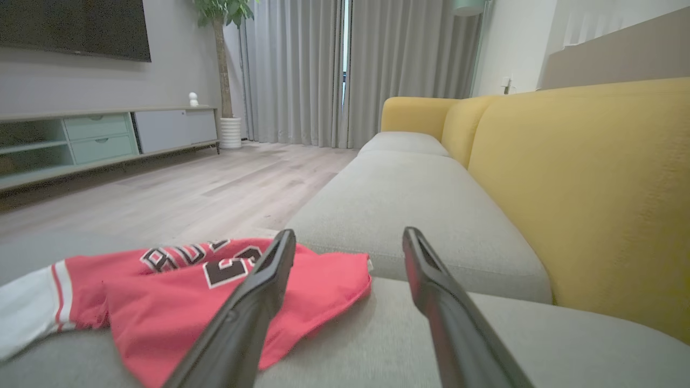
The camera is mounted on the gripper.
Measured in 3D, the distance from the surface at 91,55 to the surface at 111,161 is 0.78m.
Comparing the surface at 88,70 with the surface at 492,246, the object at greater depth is the surface at 88,70.
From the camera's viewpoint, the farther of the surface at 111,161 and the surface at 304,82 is the surface at 304,82.
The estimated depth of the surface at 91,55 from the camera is 1.77m.
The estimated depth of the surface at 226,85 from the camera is 2.91m.
